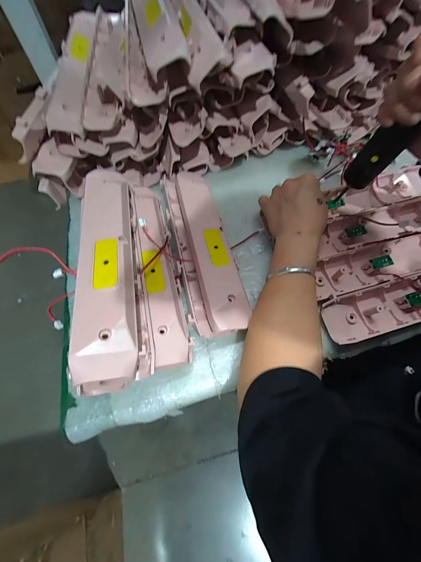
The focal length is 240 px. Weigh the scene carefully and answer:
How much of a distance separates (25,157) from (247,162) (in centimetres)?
34.5

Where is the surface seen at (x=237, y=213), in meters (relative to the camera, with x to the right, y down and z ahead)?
(0.043, -0.107, 0.389)

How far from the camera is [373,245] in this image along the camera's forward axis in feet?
1.06

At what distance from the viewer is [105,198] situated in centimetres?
29.2

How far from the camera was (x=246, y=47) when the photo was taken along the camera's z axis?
0.983 ft

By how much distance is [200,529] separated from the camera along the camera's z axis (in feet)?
2.66

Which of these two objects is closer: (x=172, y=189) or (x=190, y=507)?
(x=172, y=189)

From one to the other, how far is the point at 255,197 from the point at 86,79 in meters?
0.30

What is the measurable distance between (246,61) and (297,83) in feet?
0.30

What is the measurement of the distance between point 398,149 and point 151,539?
1.19 meters

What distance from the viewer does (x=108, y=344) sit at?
19.6cm

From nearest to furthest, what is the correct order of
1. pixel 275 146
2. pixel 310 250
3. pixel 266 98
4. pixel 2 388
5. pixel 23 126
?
pixel 310 250 < pixel 23 126 < pixel 266 98 < pixel 275 146 < pixel 2 388

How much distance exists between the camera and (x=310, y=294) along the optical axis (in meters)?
0.26

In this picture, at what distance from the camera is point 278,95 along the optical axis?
0.41 m

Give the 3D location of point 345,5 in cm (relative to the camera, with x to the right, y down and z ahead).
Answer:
(15.4, -31.4, 27.9)

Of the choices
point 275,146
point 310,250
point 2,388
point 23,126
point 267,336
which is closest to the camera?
point 267,336

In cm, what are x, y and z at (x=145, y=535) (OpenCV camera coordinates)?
(-21.6, 83.7, 80.6)

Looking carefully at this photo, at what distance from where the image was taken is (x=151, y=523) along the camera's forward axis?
820 mm

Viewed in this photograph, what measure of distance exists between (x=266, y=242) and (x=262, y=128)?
0.666ft

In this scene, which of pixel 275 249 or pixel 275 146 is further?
pixel 275 146

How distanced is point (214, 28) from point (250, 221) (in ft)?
0.76

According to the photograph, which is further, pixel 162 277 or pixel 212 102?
pixel 212 102

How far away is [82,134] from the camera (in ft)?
1.12
